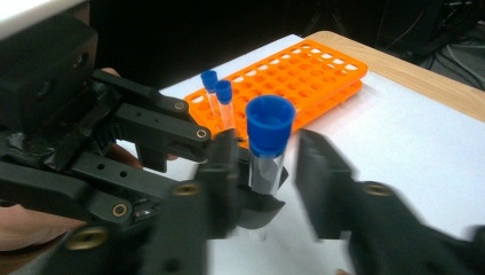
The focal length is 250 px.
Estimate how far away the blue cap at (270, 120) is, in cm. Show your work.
Physical size ≈ 1.8 cm
Endpoints: (270, 95), (270, 156)
Size in the image = 156 - 95 = 61 px
Depth = focal length × physical size / size in the image = 250 × 1.8 / 61 = 7.4 cm
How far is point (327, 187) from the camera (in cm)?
9.3
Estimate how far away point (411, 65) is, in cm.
44.3
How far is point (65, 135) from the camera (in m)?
0.09
